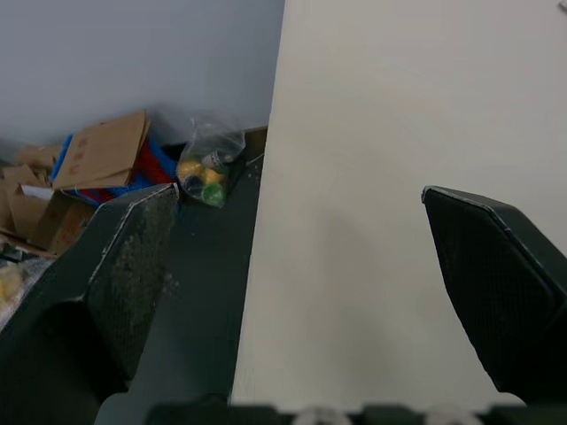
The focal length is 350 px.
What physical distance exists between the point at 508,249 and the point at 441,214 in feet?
0.090

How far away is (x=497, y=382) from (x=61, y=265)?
0.085 metres

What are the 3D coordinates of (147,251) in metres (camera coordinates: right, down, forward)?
(-0.030, 0.009, 0.076)

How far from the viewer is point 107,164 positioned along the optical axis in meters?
0.891

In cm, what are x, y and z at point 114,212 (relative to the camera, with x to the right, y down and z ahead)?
(-3.5, 0.0, 7.0)

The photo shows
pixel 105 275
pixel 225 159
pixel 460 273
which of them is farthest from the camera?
pixel 225 159

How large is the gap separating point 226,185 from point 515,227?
3.173 ft

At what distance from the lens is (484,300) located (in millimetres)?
72

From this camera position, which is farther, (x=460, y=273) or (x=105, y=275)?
(x=460, y=273)

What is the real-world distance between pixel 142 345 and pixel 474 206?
0.078 metres

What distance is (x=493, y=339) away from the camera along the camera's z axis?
69 mm

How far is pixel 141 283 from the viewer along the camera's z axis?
7.2cm

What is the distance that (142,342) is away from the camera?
7.3 centimetres

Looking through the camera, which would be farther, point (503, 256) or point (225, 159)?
point (225, 159)

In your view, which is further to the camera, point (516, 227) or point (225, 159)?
point (225, 159)

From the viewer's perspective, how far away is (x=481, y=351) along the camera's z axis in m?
0.073

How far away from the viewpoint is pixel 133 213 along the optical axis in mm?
70

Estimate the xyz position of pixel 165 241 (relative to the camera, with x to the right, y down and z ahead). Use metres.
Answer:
(-0.031, 0.008, 0.091)

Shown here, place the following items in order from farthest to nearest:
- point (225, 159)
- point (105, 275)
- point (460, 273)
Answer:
point (225, 159) → point (460, 273) → point (105, 275)

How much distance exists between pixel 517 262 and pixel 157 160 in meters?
0.972

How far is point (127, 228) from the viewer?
0.067m

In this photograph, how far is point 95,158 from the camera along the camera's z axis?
92.2 cm

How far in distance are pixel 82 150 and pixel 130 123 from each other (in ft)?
0.539
